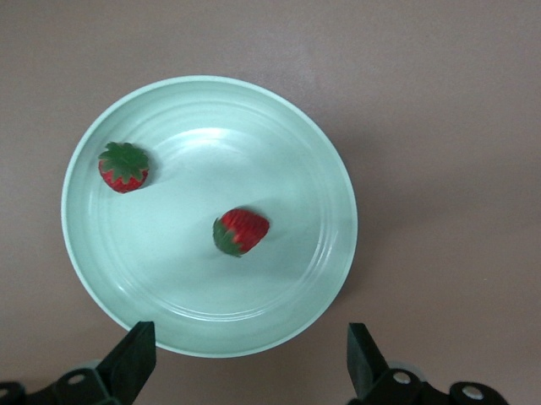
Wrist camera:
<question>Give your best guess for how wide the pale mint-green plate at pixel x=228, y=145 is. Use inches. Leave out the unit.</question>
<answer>7.7</answer>
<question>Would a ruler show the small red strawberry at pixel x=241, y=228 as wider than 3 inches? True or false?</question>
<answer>False</answer>
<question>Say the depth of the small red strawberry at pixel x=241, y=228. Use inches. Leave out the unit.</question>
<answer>8.5</answer>
